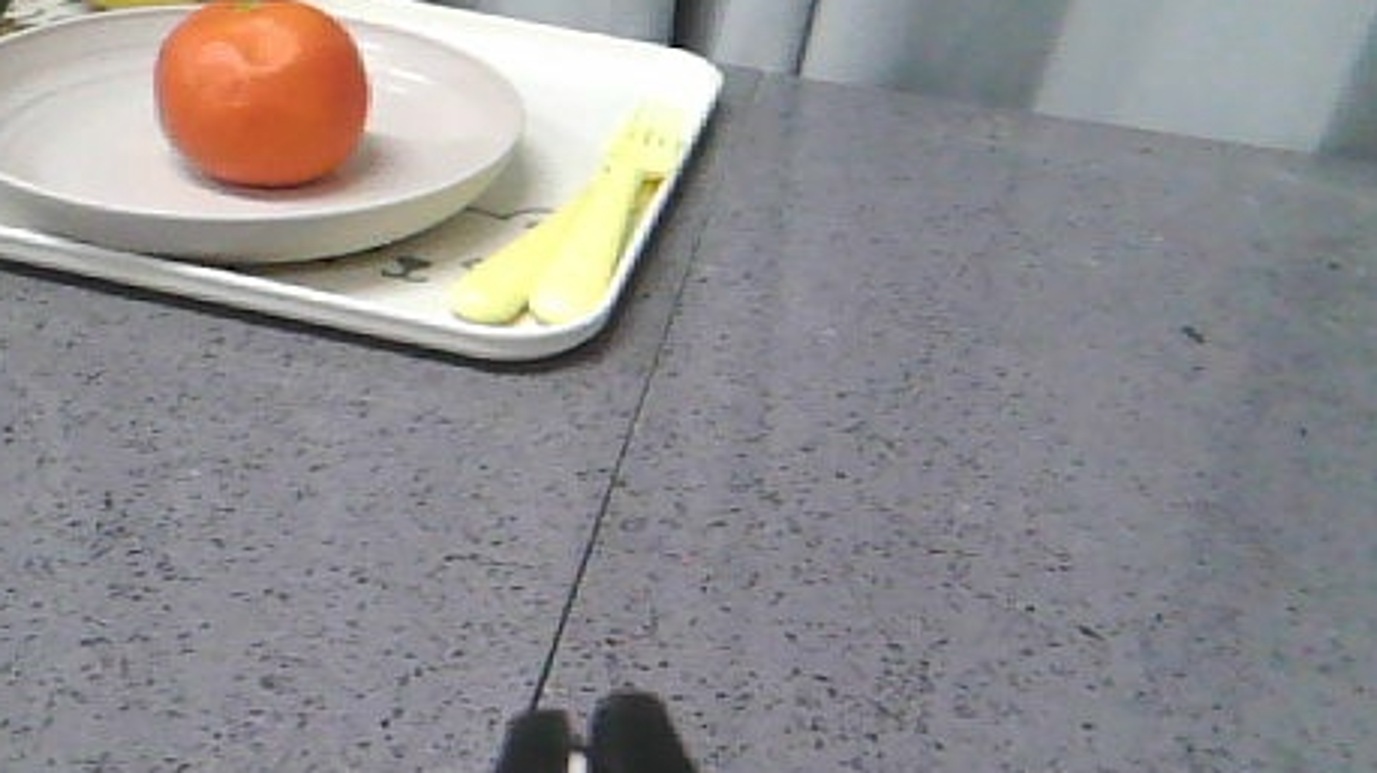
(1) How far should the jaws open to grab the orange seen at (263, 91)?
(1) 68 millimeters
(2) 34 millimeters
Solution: (1) 68 millimeters
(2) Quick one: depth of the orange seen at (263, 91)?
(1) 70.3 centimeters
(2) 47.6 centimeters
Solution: (2) 47.6 centimeters
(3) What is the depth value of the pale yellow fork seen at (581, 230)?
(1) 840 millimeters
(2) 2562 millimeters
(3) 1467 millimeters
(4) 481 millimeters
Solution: (4) 481 millimeters
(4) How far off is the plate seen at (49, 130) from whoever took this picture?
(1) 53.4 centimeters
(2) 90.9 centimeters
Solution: (1) 53.4 centimeters
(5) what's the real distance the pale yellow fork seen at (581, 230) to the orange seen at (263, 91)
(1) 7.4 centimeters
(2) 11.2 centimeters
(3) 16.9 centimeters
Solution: (2) 11.2 centimeters
